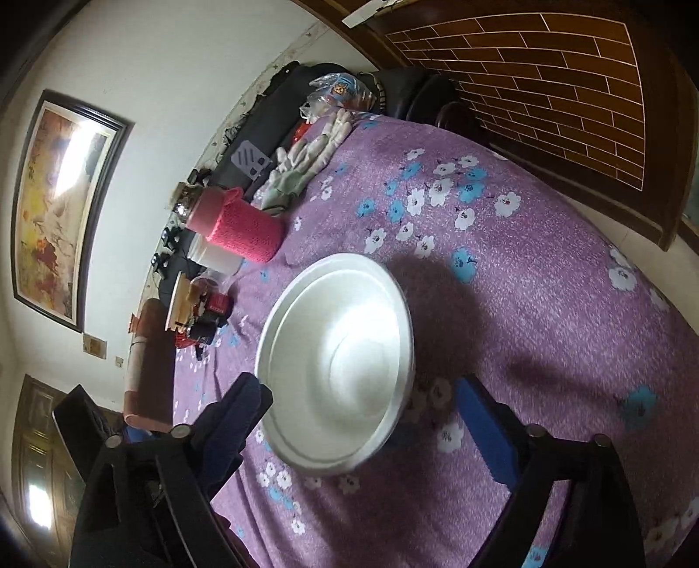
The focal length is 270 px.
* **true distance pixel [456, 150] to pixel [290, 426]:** 27 centimetres.
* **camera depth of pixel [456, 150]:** 21 centimetres.
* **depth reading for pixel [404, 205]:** 23 centimetres.
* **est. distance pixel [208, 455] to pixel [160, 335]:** 194 centimetres.
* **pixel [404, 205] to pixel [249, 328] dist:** 27 centimetres.
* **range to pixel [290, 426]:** 18 centimetres.
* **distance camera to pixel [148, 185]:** 119 centimetres.
